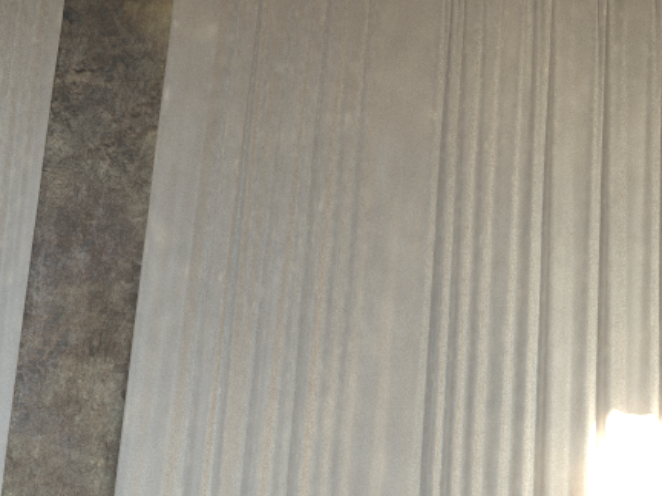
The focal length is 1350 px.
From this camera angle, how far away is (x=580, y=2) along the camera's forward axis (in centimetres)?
1326

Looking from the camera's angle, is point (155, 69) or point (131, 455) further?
point (155, 69)

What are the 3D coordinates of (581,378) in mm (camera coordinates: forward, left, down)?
(11832, -2219, 1159)

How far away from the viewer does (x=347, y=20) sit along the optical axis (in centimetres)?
1282

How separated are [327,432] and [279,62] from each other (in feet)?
11.4

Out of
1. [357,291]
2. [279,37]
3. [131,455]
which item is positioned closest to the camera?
[131,455]

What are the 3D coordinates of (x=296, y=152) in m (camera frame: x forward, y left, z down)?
(12.20, 0.30, -0.83)

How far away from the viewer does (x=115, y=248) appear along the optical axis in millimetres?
11854

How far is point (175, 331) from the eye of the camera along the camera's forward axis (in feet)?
37.6

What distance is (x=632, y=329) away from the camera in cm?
1209

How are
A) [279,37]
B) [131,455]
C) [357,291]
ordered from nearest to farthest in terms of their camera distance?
1. [131,455]
2. [357,291]
3. [279,37]

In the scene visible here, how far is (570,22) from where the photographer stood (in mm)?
13152

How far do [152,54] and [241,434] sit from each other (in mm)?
3645

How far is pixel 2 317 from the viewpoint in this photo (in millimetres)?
11330

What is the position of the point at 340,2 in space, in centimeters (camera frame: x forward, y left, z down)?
(1284, -10, -223)

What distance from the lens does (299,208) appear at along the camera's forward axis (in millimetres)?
12094

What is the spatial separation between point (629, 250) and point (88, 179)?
4907 millimetres

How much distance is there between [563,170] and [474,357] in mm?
2045

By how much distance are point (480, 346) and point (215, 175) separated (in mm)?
2787

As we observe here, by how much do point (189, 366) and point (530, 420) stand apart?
9.88ft

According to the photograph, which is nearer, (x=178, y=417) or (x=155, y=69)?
(x=178, y=417)

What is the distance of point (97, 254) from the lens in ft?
38.7
